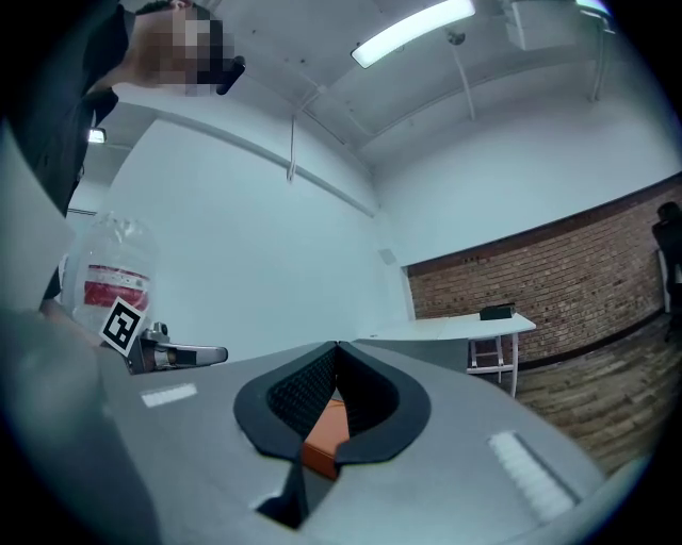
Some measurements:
foreground pick, the point at x=192, y=252 vs the point at x=298, y=130 = point at x=192, y=252
depth order the point at x=408, y=283 vs the point at x=236, y=284 - farther = point at x=408, y=283
the point at x=465, y=317 z distance from camera (feet) = 4.0
the point at x=465, y=317 to the point at x=298, y=130 straight line (feet) = 7.7
the point at x=408, y=212 distance from lens (feet) = 6.0
the point at x=369, y=263 depth (from camera) (feet) = 5.3
the point at x=408, y=283 to the point at x=236, y=284 dist (feet) = 5.9
